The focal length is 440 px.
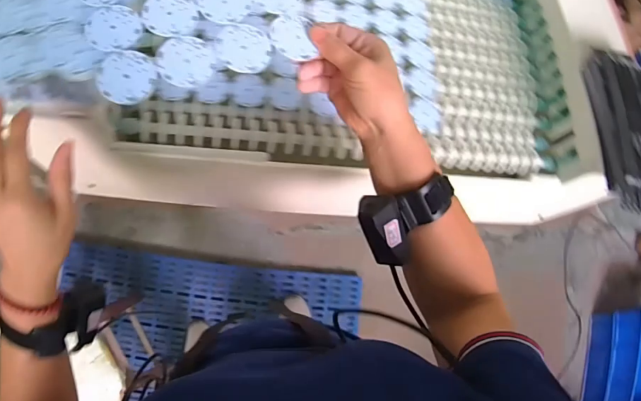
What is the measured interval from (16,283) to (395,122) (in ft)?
1.157

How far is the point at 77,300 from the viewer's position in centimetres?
35.2

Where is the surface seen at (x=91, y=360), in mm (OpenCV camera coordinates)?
(-411, 316, 702)

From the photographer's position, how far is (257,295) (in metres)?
1.425

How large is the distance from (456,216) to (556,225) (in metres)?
1.676

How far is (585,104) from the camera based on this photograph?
0.607 metres

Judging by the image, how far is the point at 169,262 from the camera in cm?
141.4

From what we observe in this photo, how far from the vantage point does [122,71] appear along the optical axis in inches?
11.99

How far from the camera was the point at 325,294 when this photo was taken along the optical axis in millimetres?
1484

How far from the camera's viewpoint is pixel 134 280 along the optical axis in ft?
4.462

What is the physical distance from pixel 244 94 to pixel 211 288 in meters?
0.980

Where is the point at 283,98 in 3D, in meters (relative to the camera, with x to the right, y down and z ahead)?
(-0.048, -0.136, 0.574)

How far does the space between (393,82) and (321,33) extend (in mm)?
76

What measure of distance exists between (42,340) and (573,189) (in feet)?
2.639

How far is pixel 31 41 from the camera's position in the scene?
30.3 centimetres

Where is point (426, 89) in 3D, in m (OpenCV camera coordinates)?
(0.165, -0.161, 0.637)

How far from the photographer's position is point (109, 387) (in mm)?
690
